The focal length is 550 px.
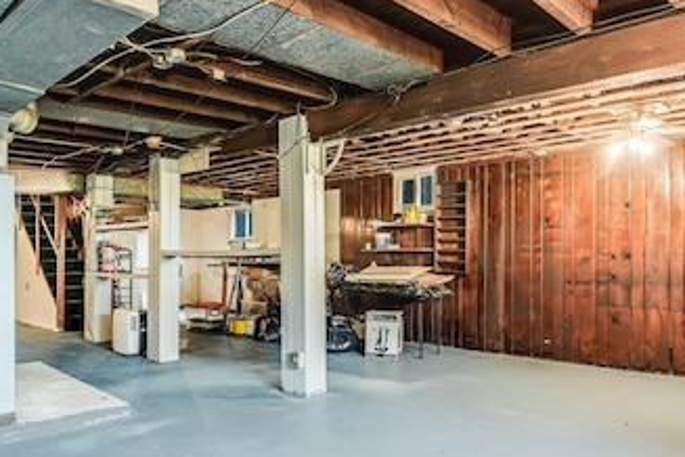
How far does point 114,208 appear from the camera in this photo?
703 centimetres

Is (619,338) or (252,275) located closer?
(619,338)

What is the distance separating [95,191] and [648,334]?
6.58 meters

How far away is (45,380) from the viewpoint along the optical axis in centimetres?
418

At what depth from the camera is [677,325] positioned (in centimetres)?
595

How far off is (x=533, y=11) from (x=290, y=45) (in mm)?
1494

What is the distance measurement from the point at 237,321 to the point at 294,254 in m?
3.53

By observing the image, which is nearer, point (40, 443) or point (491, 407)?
point (40, 443)

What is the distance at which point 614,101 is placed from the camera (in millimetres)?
4676

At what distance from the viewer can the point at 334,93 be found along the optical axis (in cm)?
455

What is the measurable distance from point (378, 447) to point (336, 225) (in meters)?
5.58

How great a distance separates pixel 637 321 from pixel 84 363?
581cm

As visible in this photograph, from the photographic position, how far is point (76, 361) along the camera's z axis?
5519mm

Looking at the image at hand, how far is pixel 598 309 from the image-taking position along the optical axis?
20.9 ft

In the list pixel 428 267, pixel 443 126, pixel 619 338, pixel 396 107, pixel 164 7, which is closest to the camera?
pixel 164 7

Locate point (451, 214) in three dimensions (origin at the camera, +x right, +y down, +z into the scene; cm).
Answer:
(135, -15, 748)

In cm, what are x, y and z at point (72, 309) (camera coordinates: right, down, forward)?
(-426, 127, 794)

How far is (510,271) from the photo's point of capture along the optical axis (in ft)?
22.9

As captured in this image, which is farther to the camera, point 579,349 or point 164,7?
point 579,349

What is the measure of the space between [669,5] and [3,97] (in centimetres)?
367

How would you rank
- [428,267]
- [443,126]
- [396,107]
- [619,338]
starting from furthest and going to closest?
[428,267], [619,338], [443,126], [396,107]

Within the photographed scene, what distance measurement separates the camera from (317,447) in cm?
321

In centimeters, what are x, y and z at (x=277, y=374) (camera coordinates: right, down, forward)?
(-66, 143, 520)
